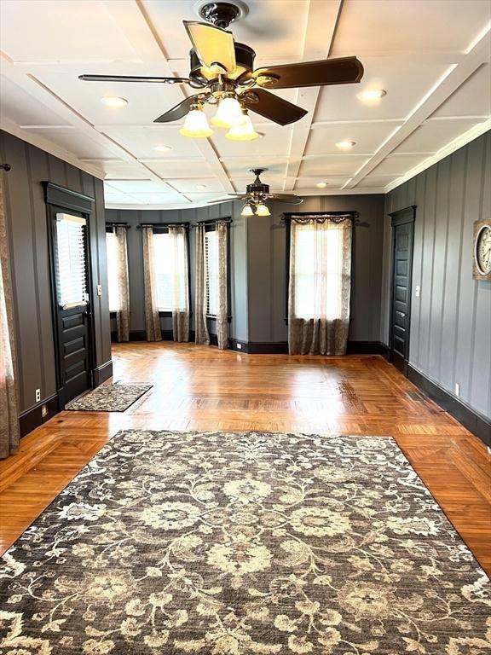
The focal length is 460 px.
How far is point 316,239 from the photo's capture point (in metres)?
7.70

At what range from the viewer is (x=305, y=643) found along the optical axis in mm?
1841

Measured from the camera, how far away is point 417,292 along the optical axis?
19.3ft

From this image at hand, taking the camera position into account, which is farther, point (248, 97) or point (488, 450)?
point (488, 450)

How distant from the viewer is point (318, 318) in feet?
25.6

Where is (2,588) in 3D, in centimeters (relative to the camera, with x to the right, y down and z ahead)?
(-116, 124, 217)

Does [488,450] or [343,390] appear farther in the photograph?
[343,390]

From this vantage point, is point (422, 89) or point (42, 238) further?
point (42, 238)

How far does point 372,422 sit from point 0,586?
335cm

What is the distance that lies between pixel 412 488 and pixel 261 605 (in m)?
1.52

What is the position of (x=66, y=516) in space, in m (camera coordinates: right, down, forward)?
(-1.10, 1.16, 2.79)

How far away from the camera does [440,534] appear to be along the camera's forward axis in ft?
8.47

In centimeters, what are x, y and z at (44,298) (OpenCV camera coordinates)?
(-200, -29, 455)

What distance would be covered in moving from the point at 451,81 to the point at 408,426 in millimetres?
2909

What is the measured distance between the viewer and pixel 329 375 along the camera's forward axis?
640cm

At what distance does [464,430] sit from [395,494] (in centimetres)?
156

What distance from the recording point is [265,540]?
2.54 metres

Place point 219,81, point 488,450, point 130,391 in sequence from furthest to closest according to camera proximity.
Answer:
1. point 130,391
2. point 488,450
3. point 219,81

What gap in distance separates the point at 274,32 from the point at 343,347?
5.92 m

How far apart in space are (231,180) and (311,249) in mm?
2026

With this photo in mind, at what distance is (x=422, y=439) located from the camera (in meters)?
4.02

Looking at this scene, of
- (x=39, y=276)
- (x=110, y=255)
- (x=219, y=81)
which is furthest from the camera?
(x=110, y=255)

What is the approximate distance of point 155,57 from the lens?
263cm
